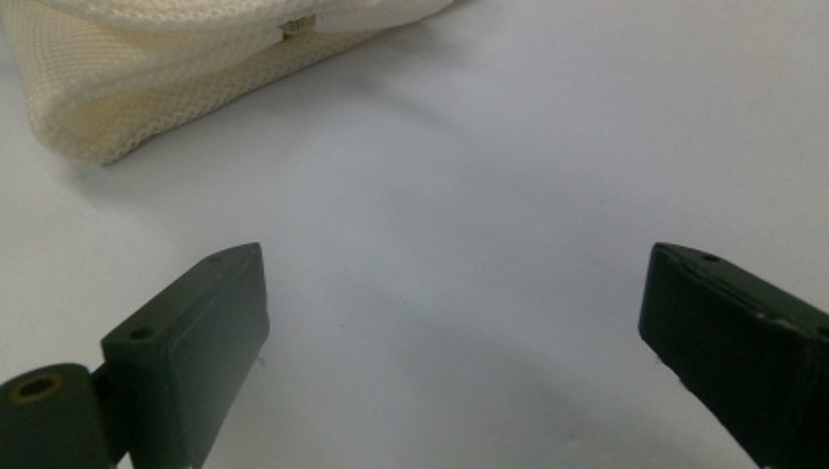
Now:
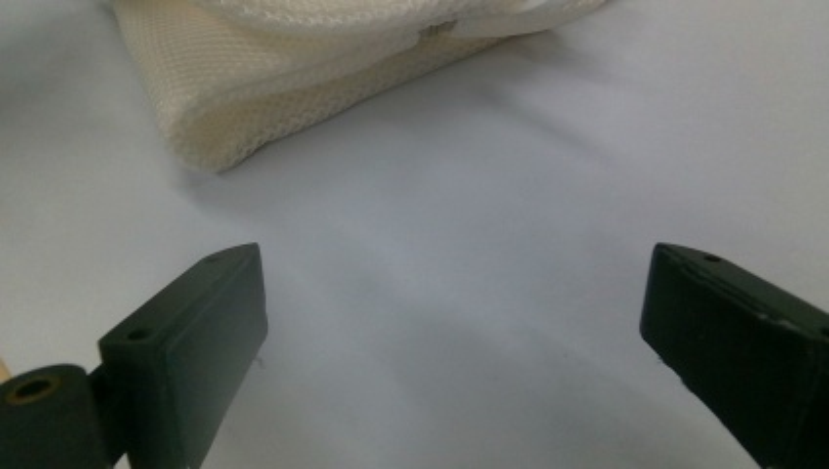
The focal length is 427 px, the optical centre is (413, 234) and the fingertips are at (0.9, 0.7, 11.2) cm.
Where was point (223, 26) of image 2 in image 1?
[94, 26]
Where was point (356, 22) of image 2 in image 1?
[208, 18]
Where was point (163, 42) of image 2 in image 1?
[37, 42]
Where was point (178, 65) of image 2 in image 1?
[48, 62]
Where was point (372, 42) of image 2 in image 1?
[236, 37]
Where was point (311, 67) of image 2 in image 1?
[180, 62]
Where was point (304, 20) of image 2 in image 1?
[154, 17]
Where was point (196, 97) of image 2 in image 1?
[62, 91]
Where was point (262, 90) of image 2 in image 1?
[134, 85]
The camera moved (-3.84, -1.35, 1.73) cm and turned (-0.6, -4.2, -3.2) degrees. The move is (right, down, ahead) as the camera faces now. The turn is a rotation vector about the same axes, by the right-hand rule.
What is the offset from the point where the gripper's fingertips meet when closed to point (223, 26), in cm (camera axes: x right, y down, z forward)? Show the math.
Same point in image 1: (94, 26)
Lens distortion: small
Corrected for the turn = (94, 26) rotated by (0.6, 4.2, 3.2) degrees = (150, 15)
Parallax in x = 150 - 223 = -73 px
Pixels from centre = 150 - 413 = -263 px
Depth = (focal length * move right - pixels from centre * move ahead) / parallax = (427 * (-3.84) - (-263) * 1.73) / (-73) = (-1639.68 - (-454.99)) / (-73) = -1184.69 / (-73) = 16.2 cm
Right of the camera = (x - centre x) * depth / focal length = (223 - 413) * 16.2 / 427 = -7.2 cm
Down from the camera = (y - centre y) * depth / focal length = (26 - 234) * 16.2 / 427 = -7.9 cm
Offset = (right, down, depth) - fingertips = (-7.2, -7.9, 16.2) - (0.9, 0.7, 11.2) = (-8.1, -8.6, 5.0) cm
Between the fingers? no
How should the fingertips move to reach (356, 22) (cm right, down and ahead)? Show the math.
Same point in image 1: (208, 18)
Lens distortion: small
Corrected for the turn = (208, 18) rotated by (0.6, 4.2, 3.2) degrees = (256, 9)
Parallax in x = 256 - 356 = -100 px
Pixels from centre = 256 - 413 = -157 px
Depth = (focal length * move right - pixels from centre * move ahead) / parallax = (427 * (-3.84) - (-157) * 1.73) / (-100) = (-1639.68 - (-271.61)) / (-100) = -1368.07 / (-100) = 13.7 cm
Right of the camera = (x - centre x) * depth / focal length = (356 - 413) * 13.7 / 427 = -1.8 cm
Down from the camera = (y - centre y) * depth / focal length = (22 - 234) * 13.7 / 427 = -6.8 cm
Offset = (right, down, depth) - fingertips = (-1.8, -6.8, 13.7) - (0.9, 0.7, 11.2) = (-2.7, -7.5, 2.5) cm
Between the fingers? no
